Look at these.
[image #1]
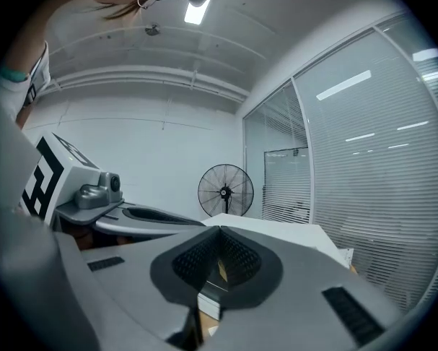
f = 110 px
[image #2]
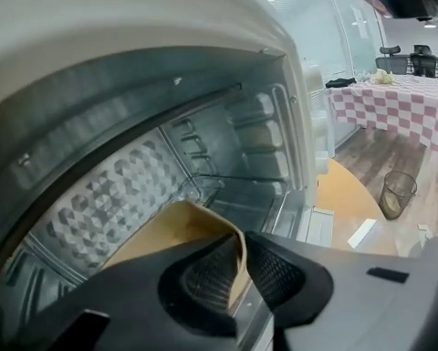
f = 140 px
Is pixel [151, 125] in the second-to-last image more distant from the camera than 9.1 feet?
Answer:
nope
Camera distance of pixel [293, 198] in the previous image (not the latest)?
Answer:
around 3.0 feet
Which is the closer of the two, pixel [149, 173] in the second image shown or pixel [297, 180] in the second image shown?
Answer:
pixel [297, 180] in the second image shown
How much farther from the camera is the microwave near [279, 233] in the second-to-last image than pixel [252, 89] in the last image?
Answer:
0.5 feet
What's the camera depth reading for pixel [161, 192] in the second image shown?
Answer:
around 0.9 feet
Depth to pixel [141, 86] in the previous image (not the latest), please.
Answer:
around 4.8 feet
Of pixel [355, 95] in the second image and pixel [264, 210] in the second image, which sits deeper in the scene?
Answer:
pixel [355, 95] in the second image
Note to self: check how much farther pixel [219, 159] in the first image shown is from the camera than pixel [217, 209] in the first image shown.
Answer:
around 1.3 feet
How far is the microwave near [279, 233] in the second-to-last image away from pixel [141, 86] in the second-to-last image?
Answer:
around 9.0 feet
